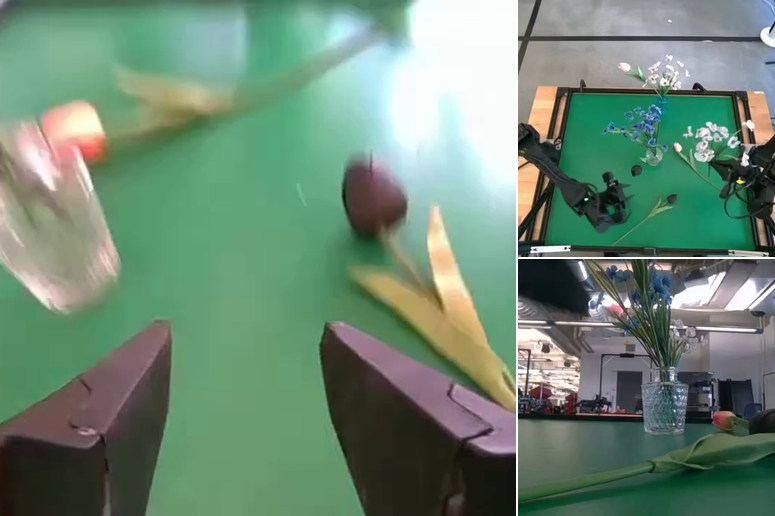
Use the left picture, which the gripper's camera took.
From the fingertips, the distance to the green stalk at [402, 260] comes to 203 mm.
